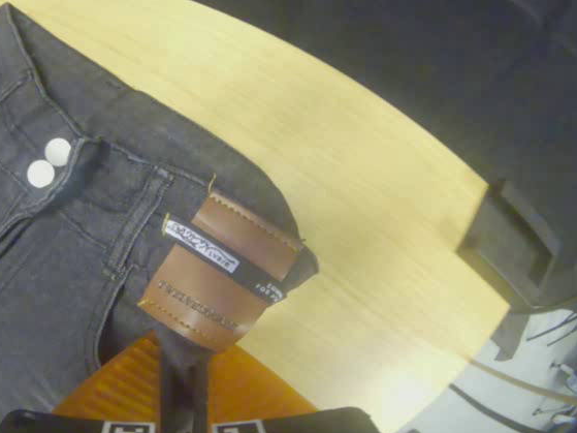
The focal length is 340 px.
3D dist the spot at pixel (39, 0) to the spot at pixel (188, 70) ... 180 mm
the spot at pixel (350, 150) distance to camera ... 192 mm
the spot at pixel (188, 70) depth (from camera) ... 186 mm
